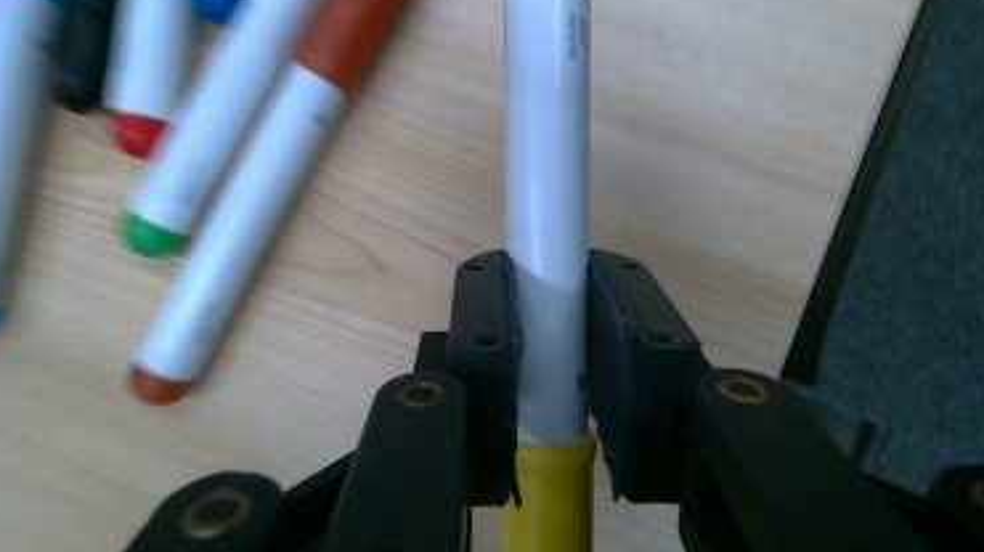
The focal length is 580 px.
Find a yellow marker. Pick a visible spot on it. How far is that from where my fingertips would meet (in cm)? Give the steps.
Where the fingertips would meet: pixel (543, 291), depth: about 11.2 cm
Yellow marker: pixel (547, 534), depth: about 9.3 cm
Ahead = object depth - fingertip depth = 9.3 - 11.2 = -1.9 cm
Right of the fingertips: about -0.1 cm
Down from the fingertips: about 3.8 cm
Distance = sqrt(ahead^2 + right^2 + down^2) = sqrt((-1.9)^2 + (-0.1)^2 + 3.8^2) = 4.2 cm
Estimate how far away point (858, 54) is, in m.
0.14
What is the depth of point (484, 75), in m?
0.15
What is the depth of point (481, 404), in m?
0.07
